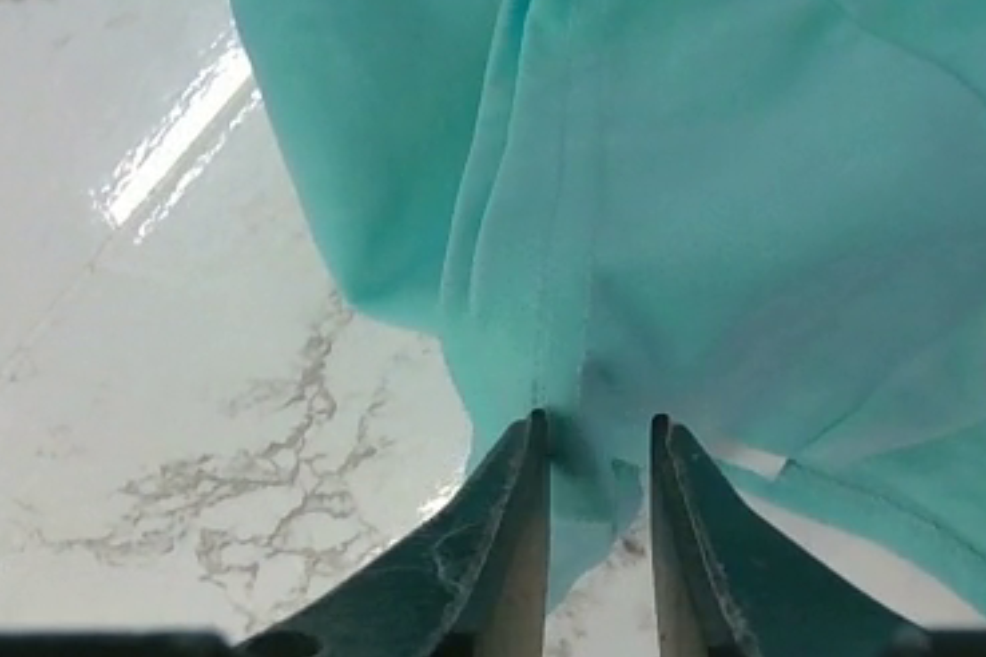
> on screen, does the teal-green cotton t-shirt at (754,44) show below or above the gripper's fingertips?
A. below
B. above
B.
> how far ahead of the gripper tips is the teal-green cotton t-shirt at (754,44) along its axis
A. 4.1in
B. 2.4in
A.
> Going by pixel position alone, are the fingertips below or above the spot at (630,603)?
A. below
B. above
B.
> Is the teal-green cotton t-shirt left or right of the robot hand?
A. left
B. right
B.
